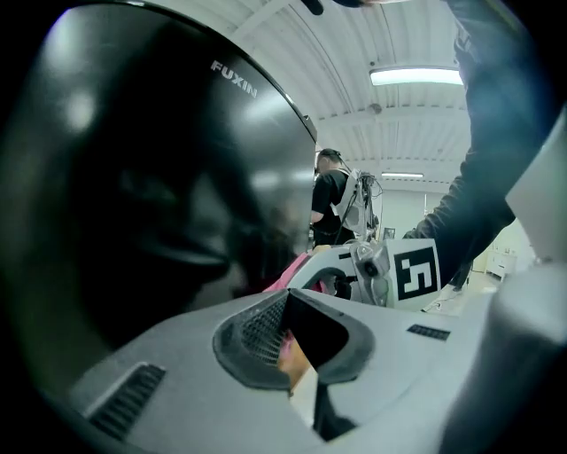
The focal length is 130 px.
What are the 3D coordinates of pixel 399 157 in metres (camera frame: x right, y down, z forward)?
(2.959, -1.739, 2.686)

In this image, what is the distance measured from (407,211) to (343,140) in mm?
3639

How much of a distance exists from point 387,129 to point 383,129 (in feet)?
0.29

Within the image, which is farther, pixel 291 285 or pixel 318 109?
pixel 318 109

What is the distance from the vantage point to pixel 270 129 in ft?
0.42

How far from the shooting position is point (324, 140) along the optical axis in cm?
251.3

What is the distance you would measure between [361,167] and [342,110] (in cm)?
215.8

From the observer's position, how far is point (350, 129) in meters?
2.22

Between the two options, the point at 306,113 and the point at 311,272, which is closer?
the point at 311,272

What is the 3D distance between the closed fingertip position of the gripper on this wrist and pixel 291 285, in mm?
41

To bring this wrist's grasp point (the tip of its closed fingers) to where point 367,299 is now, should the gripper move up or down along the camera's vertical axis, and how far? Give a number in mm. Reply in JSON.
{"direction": "down", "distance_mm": 39}

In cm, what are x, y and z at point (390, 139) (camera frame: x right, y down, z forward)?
(221.6, -179.5, 215.1)

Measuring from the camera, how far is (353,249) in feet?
0.49

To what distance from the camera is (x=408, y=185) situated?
3696 mm

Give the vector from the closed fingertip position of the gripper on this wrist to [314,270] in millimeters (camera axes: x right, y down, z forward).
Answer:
(25, 2, 39)

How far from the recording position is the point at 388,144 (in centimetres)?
235.0

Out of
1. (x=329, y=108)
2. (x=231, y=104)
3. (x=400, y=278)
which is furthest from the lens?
(x=329, y=108)

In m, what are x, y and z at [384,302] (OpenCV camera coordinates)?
(0.115, 0.094, 0.122)

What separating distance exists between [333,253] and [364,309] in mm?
91

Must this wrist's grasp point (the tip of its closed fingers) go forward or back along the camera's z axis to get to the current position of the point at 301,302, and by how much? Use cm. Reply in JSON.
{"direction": "back", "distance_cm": 2.1}

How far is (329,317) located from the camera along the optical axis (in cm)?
6.6

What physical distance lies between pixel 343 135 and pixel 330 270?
3.24 meters

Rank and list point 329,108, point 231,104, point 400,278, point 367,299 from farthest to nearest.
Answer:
1. point 329,108
2. point 367,299
3. point 400,278
4. point 231,104

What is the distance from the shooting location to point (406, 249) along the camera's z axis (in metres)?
0.12

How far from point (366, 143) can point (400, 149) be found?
0.91 m

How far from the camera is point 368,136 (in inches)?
90.86

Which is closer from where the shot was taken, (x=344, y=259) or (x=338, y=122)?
(x=344, y=259)
